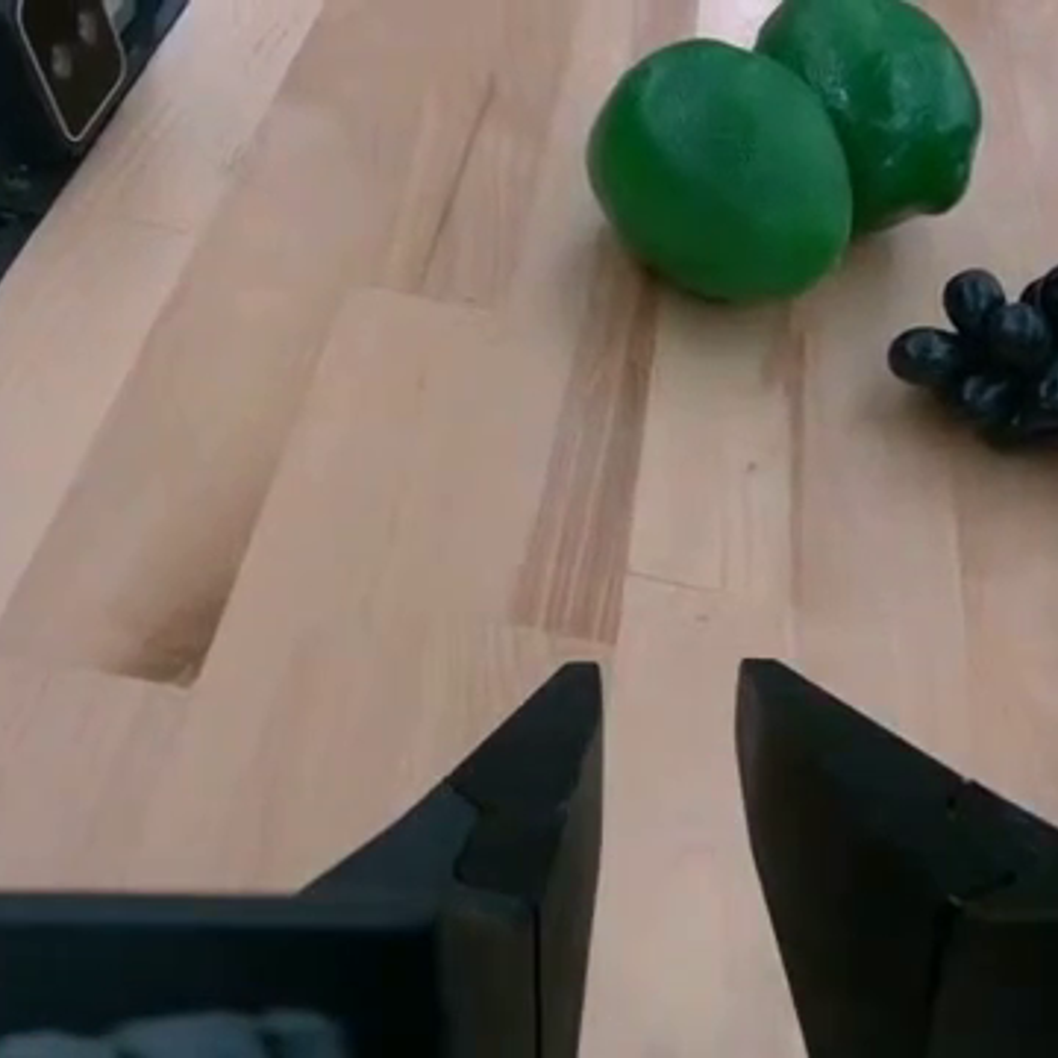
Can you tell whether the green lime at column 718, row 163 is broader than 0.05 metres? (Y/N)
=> Y
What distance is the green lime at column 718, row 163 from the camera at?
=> 25.8 centimetres.
